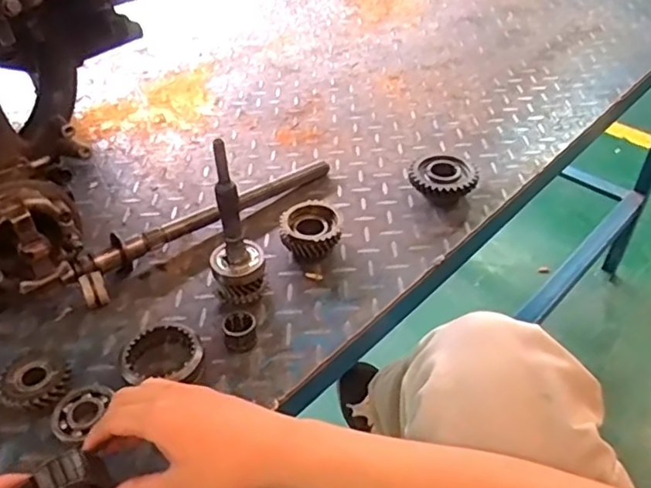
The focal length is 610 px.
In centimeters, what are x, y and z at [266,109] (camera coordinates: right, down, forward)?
(-8.5, -19.5, 87.7)

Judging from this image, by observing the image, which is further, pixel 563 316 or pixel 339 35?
pixel 563 316

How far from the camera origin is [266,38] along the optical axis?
41.04 inches

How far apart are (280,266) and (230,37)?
564 mm

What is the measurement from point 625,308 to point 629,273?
4.40 inches

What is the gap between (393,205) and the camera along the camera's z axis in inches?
27.87

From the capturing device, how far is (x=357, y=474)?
1.257 ft

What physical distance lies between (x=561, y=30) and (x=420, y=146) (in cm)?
41.2

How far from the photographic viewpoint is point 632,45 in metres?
0.965

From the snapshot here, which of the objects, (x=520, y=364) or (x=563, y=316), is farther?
(x=563, y=316)

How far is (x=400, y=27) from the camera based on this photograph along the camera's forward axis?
3.478 feet

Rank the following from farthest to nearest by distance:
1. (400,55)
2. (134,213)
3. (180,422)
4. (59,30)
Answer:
(400,55) → (134,213) → (59,30) → (180,422)

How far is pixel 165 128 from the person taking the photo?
33.35 inches

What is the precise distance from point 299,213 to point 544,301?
2.118 feet

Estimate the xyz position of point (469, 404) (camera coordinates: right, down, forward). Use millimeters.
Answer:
(104, 115, 437)

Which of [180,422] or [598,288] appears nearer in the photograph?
[180,422]

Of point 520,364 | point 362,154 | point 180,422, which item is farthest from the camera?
point 362,154

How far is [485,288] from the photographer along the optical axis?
59.25 inches

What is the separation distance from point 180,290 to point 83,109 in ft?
1.380

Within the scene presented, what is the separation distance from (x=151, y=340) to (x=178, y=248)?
155mm

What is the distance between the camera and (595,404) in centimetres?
45.3

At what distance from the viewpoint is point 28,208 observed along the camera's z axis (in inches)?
20.82

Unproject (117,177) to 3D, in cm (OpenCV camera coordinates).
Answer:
(-26.2, -8.3, 76.3)
